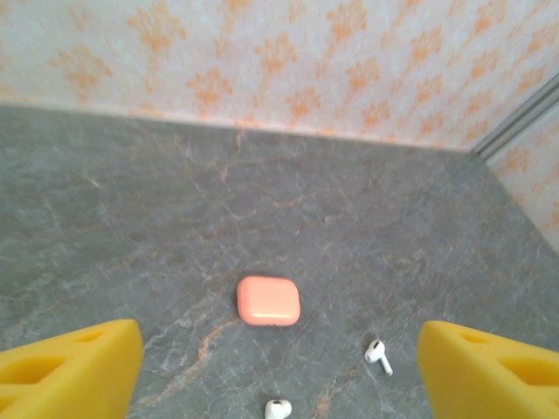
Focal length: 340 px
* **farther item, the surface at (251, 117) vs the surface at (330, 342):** surface at (251, 117)
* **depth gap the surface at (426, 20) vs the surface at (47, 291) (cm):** 18.6
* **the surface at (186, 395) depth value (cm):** 25.8
